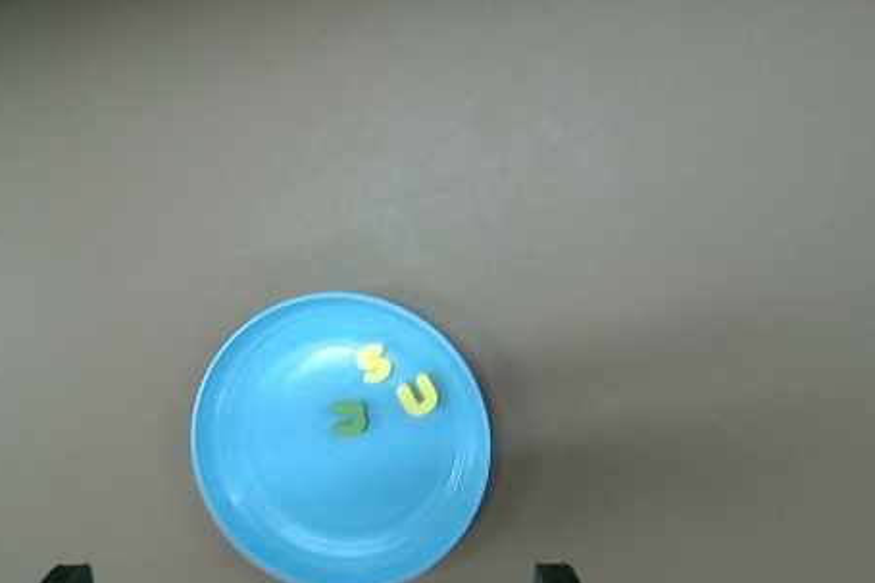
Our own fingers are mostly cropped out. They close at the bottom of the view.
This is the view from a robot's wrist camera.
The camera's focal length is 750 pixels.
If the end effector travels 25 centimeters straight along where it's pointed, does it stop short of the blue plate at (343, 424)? Yes.
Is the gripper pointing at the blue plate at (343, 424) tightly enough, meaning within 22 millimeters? No.
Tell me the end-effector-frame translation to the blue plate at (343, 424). 0.4 centimeters to the left, 5.1 centimeters down and 33.4 centimeters forward.
